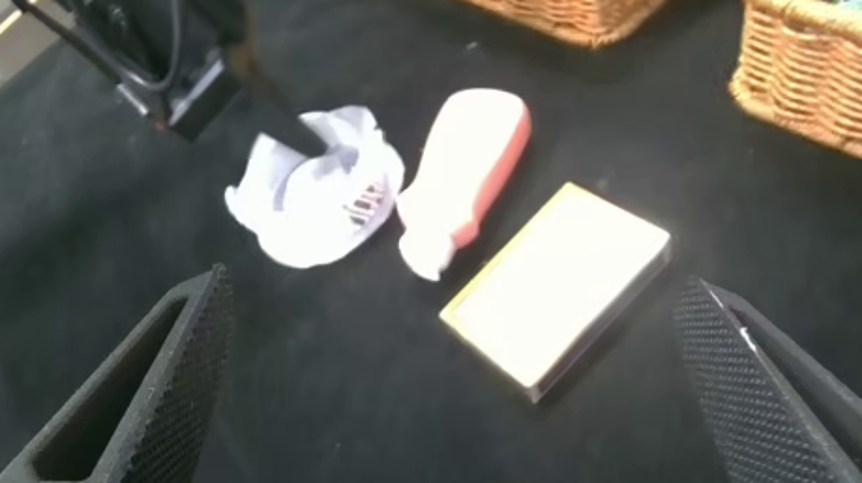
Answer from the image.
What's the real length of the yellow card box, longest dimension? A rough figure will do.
Around 4 in
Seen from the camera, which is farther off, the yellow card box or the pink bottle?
The pink bottle
